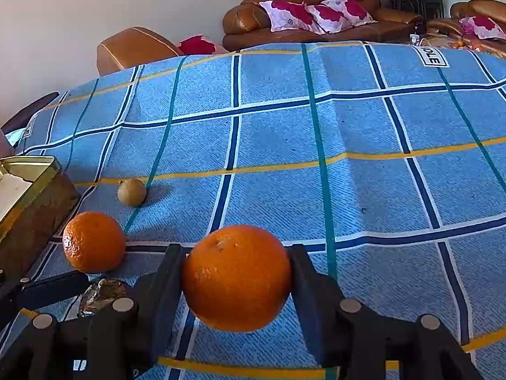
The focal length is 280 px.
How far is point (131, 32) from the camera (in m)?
1.242
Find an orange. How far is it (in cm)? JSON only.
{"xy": [236, 273], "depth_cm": 9.4}
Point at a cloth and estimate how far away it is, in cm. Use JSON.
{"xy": [424, 230], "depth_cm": 14.9}
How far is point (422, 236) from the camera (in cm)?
14.7
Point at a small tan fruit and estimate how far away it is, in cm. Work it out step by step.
Pixel: (130, 192)
Edge pixels: (131, 178), (131, 206)
Span in the image = 206 - 178 = 28 px
Actual span ~ 2.4 cm
Distance = focal length * actual span / span in the image = 280 * 2.4 / 28 = 24.0 cm
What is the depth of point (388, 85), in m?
0.242
